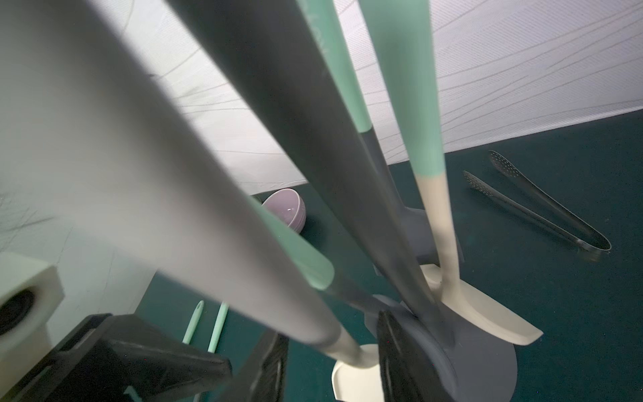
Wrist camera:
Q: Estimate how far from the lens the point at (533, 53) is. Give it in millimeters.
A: I'd estimate 307mm.
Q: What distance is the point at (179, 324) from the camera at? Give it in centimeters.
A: Its depth is about 51.5cm.
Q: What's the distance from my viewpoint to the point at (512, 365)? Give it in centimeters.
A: Somewhere near 25.3cm.
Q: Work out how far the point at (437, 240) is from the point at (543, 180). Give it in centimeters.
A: They're about 35.2cm apart.
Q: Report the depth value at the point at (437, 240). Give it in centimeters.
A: It's about 12.3cm away.
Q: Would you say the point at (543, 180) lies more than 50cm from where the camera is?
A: nope
